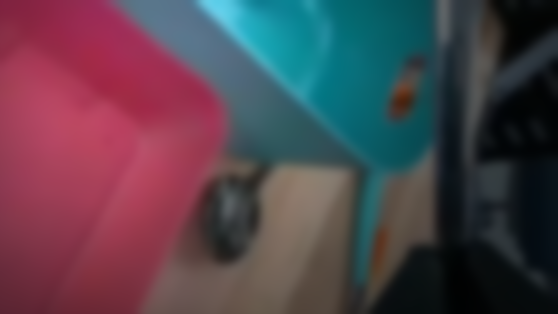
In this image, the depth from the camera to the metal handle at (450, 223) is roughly 0.096 m.
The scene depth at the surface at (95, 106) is 0.321 m.
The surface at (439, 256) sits 0.095 m from the camera.
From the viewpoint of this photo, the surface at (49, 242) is 0.299 m away.
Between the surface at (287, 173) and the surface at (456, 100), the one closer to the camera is the surface at (456, 100).
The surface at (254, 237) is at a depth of 0.367 m.
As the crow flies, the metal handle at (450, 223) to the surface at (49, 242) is 0.249 m.
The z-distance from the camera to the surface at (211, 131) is 0.297 m.
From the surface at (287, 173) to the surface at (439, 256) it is 0.313 m.
